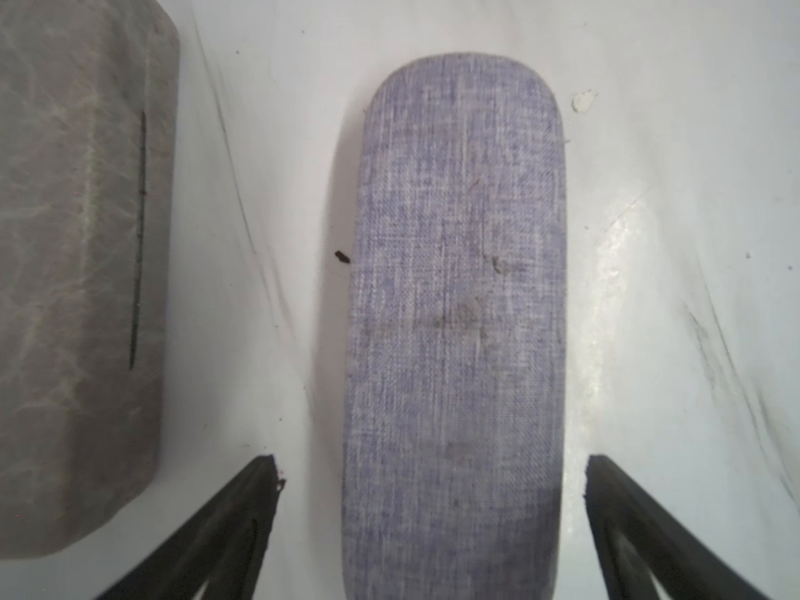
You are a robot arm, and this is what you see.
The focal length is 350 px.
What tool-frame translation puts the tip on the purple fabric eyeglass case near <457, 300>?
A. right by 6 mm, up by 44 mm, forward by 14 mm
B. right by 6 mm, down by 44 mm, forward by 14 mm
A.
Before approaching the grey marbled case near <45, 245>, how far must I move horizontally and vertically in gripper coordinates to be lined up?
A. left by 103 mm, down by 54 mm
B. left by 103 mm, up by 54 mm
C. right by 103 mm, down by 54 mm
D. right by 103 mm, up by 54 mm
B.
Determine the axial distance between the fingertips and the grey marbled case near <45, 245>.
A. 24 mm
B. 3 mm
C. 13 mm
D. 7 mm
A.
